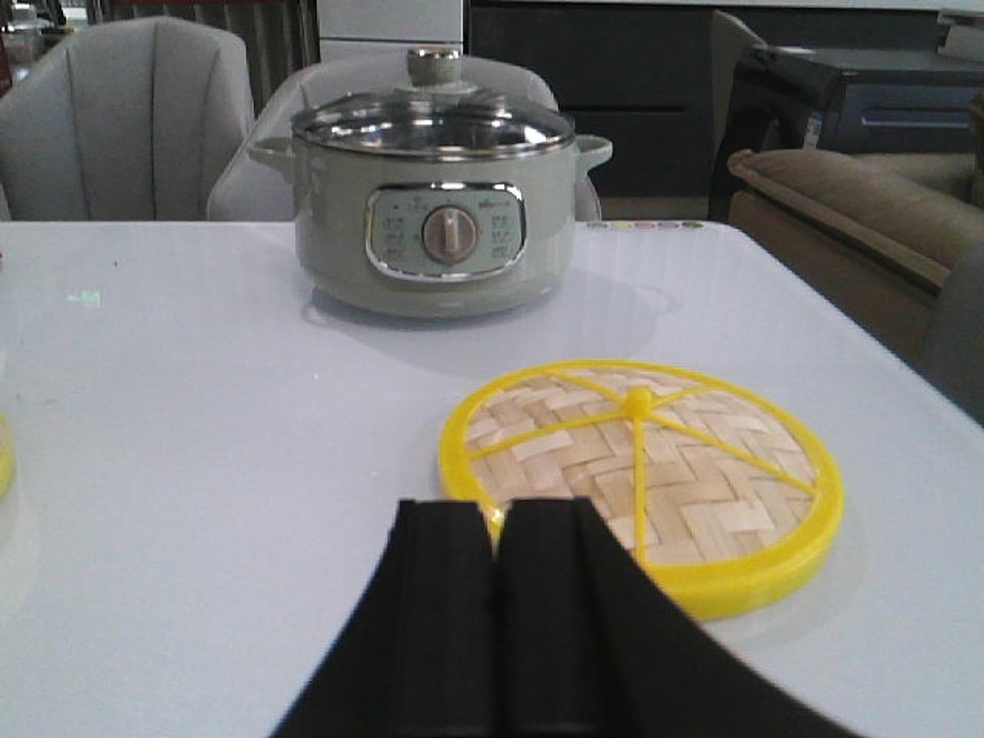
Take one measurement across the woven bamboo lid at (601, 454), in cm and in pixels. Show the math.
Real size ≈ 21.3 cm
Opposite edges: (466, 400), (827, 546)
Size in the image = √((827 − 466)² + (546 − 400)²) = 389 px
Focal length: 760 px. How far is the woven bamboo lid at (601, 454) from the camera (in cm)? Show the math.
Depth = focal length × real size ÷ size in the image = 760 × 21.3 ÷ 389 = 41.6 cm
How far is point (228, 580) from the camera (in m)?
0.356
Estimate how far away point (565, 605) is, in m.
0.094
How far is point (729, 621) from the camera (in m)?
0.341
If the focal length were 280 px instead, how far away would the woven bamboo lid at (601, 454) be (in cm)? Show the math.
Depth = focal length × real size ÷ size in the image = 280 × 21.3 ÷ 389 = 15.3 cm
